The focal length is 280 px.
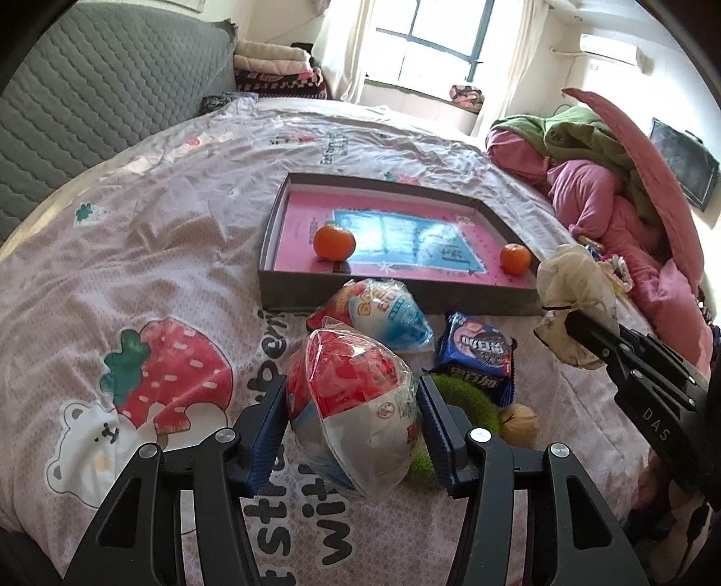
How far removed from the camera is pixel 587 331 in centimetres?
13.0

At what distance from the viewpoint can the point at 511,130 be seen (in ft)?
2.614

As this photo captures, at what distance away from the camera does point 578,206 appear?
541 millimetres

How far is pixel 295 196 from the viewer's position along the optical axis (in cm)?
34.7

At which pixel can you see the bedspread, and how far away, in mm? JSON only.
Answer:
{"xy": [135, 235], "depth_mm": 236}

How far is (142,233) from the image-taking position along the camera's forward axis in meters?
0.239

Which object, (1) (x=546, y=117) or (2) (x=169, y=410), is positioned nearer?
(2) (x=169, y=410)

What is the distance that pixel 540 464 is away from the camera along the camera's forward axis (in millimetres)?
62

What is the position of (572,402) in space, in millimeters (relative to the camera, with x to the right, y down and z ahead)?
(197, 85, 186)

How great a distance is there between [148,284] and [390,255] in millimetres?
232

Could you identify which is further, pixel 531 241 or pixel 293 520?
pixel 531 241

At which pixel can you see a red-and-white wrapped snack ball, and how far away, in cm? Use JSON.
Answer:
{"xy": [356, 406], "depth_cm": 8.6}

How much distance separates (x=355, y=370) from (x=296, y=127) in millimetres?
743

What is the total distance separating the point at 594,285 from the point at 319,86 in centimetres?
209.7

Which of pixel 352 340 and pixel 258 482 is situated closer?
pixel 258 482

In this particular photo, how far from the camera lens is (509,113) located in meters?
2.140

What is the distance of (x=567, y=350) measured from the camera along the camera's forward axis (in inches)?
5.96

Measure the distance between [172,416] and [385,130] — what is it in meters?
0.910

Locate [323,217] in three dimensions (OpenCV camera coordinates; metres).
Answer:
(-0.040, -0.109, 0.320)
